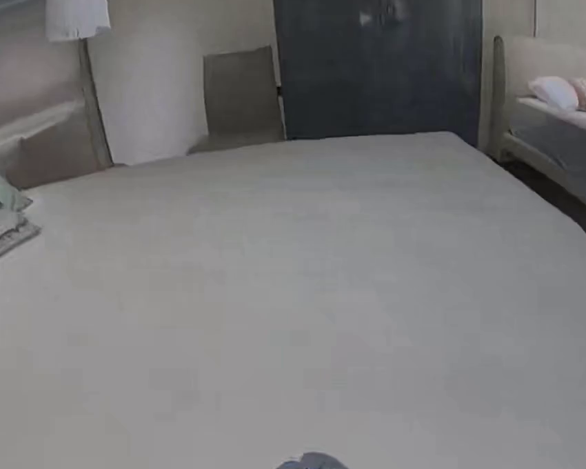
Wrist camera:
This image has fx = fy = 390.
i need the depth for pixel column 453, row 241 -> Approx. 1.9 ft
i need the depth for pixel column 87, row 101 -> Approx. 8.4 ft
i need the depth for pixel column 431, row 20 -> Approx. 8.0 ft
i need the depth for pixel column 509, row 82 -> Approx. 7.8 ft
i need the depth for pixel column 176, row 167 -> Approx. 3.9 ft
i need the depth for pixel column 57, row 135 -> Approx. 7.2 ft
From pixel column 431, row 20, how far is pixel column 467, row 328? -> Approx. 8.9 ft
